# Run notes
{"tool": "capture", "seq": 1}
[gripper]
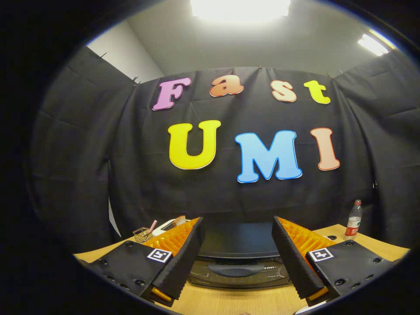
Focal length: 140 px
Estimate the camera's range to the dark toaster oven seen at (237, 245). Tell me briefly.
Somewhere near 11.1 inches.
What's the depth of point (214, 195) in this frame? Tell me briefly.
Estimated at 28.5 inches.
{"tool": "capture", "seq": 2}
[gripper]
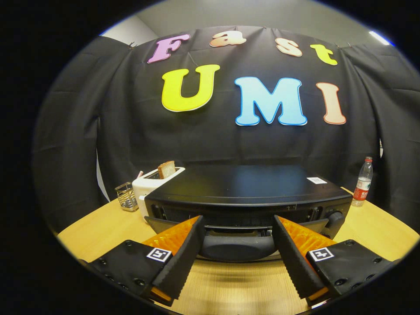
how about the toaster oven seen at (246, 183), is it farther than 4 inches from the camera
Yes
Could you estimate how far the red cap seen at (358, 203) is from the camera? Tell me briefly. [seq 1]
Depth: 12.2 inches.
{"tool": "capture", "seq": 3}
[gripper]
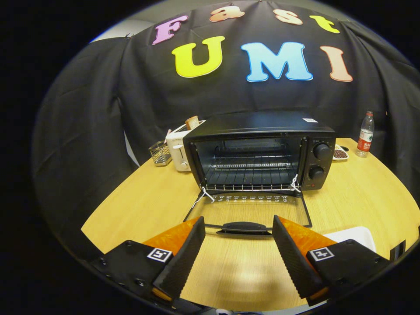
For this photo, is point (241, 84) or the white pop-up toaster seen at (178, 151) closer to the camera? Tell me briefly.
That's the white pop-up toaster seen at (178, 151).
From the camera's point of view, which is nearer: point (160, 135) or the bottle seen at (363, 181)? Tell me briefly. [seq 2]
The nearer one is the bottle seen at (363, 181).
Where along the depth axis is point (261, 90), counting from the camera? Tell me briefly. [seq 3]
I'd estimate 24.3 inches.
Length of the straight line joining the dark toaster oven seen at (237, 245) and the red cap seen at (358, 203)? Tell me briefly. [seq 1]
Looks like 20.7 inches.
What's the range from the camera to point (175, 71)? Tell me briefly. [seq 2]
Maybe 26.1 inches.
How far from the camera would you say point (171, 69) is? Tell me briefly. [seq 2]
Looks like 26.4 inches.
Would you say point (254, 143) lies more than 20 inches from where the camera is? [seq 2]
Yes
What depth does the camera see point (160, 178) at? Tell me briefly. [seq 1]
Roughly 31.6 inches.
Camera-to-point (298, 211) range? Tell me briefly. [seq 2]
It's about 6.0 inches away.
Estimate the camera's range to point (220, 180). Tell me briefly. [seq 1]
It's roughly 29.0 inches from the lens.
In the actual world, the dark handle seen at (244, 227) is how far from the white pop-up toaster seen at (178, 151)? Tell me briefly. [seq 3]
Roughly 14.0 inches in a straight line.
